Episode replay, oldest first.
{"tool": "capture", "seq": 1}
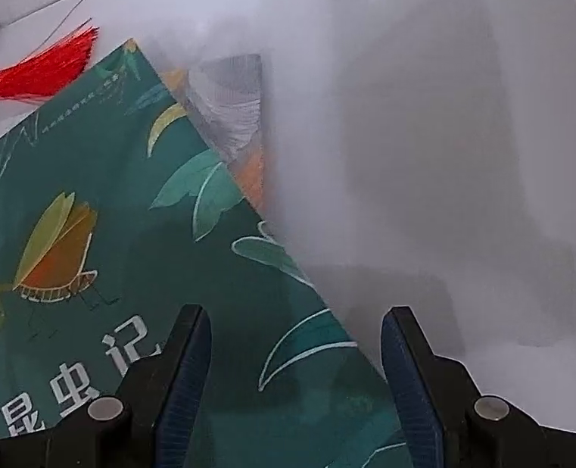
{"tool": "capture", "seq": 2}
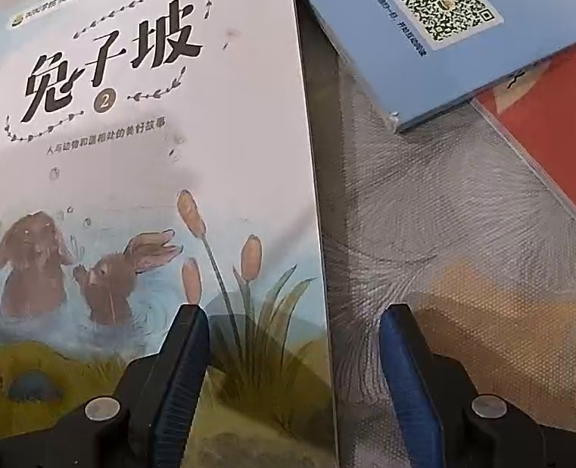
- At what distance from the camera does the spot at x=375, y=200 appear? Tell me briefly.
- Approximately 128 millimetres.
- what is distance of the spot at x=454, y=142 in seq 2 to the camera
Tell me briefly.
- Maybe 127 millimetres.
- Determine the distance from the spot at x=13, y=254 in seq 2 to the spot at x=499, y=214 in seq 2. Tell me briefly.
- Roughly 159 millimetres in a straight line.
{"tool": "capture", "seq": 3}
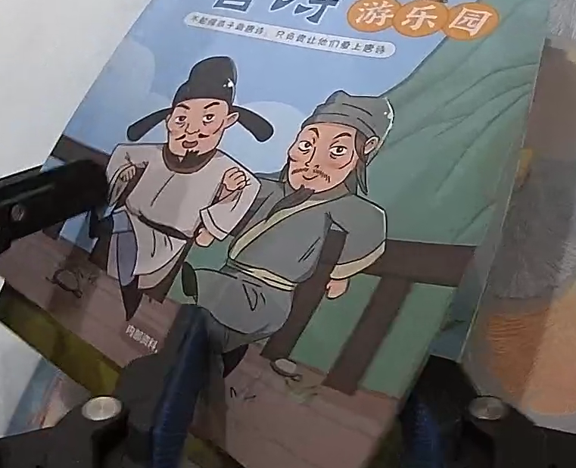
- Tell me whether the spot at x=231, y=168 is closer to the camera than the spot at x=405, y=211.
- no
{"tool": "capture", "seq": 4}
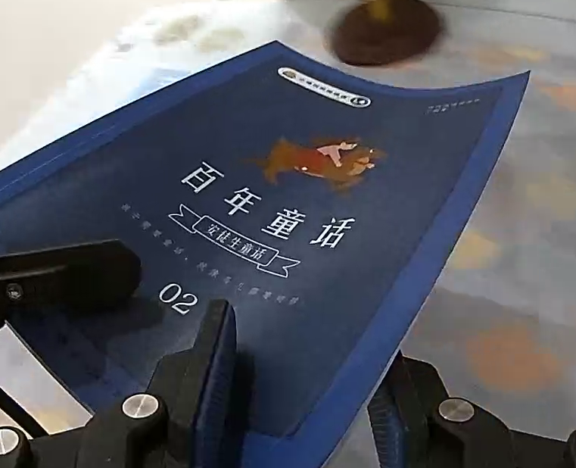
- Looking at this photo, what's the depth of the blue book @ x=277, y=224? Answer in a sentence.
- The camera is 155 millimetres from the blue book @ x=277, y=224.
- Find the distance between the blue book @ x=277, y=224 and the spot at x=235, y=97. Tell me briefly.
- Just about 95 millimetres.
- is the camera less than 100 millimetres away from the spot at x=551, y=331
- no
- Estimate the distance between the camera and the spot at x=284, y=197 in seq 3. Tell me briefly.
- Roughly 135 millimetres from the viewpoint.
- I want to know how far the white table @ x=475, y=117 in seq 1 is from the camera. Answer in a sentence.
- It's 144 millimetres away.
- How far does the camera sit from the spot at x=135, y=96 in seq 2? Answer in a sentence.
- Its depth is about 149 millimetres.
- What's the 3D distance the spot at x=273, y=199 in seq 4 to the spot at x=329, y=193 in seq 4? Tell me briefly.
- ~20 millimetres
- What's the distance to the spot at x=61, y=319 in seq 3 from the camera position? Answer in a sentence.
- It's 148 millimetres away.
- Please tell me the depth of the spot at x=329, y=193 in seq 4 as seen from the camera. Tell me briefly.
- Roughly 161 millimetres.
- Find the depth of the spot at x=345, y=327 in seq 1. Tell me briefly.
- 132 millimetres, roughly.
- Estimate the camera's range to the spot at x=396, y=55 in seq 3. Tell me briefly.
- Looks like 142 millimetres.
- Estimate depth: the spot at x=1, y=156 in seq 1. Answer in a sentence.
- The depth is 176 millimetres.
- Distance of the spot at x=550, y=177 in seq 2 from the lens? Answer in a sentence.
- The spot at x=550, y=177 in seq 2 sits about 116 millimetres away.
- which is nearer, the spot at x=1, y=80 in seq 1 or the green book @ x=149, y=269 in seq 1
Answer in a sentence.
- It's the green book @ x=149, y=269 in seq 1.
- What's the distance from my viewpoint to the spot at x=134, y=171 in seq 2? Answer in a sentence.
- I'd estimate 142 millimetres.
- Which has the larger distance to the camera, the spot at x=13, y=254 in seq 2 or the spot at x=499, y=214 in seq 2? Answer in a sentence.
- The spot at x=13, y=254 in seq 2, it's more distant.
